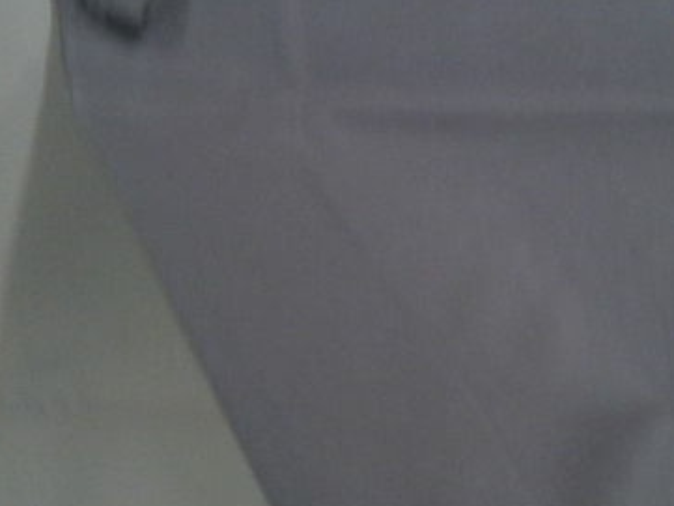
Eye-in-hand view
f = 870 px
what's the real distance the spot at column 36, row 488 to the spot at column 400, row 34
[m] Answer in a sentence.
That's roughly 0.256 meters.
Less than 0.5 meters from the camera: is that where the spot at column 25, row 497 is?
Yes.
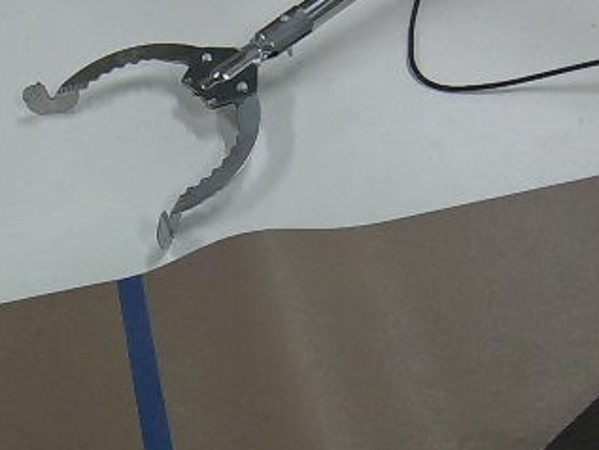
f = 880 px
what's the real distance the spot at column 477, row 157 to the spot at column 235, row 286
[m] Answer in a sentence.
That's roughly 0.235 meters.
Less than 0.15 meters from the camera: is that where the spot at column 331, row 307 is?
No.
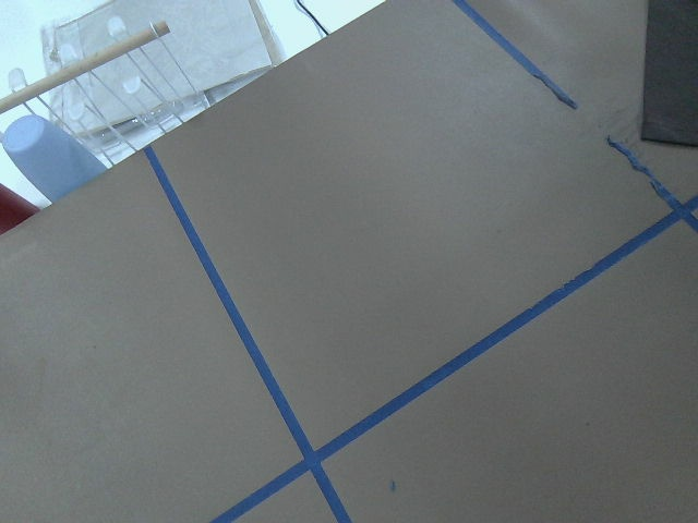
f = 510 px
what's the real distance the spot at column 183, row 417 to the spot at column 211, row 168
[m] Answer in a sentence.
That's roughly 0.271 meters.
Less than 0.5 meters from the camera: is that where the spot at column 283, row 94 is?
No.
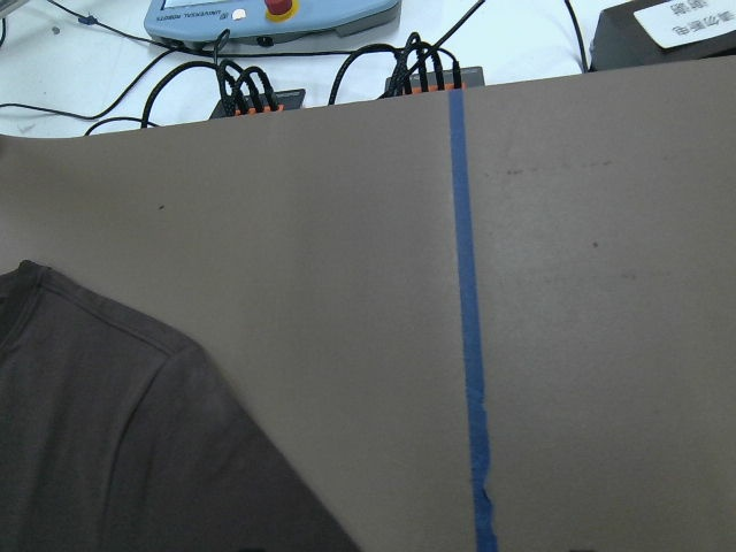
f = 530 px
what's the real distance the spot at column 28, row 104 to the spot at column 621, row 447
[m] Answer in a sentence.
That's roughly 0.716 meters.
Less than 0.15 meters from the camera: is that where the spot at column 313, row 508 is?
No.
